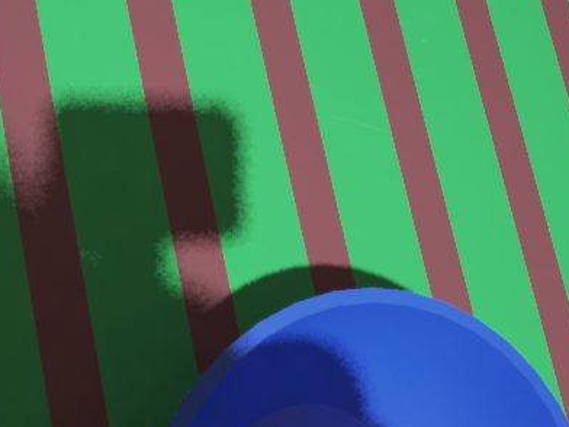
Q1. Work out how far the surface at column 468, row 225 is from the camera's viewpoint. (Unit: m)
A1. 0.193 meters

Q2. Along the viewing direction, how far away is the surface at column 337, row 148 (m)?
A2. 0.181 meters

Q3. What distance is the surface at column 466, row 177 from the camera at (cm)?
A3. 19.7 centimeters

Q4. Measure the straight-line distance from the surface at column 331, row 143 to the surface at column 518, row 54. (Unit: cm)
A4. 8.0 centimeters

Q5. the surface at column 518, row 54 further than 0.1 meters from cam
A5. yes

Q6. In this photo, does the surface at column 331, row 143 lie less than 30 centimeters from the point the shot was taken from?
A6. yes

